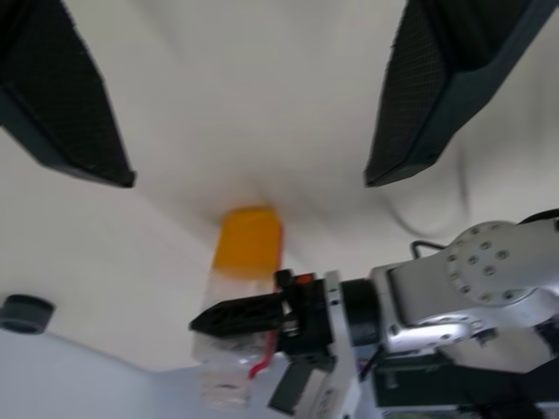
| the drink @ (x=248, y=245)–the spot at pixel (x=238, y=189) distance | 2.0 in |
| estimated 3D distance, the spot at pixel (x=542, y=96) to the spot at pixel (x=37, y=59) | 11.1 in |
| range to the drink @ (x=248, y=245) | 11.8 in |
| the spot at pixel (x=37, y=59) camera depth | 2.5 in |
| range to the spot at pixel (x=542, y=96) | 9.0 in |
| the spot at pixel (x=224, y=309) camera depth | 10.4 in |
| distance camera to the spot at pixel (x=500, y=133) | 10.0 in |
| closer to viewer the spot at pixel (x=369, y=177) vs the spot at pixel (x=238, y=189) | the spot at pixel (x=369, y=177) |
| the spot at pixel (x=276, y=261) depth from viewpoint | 11.7 in |
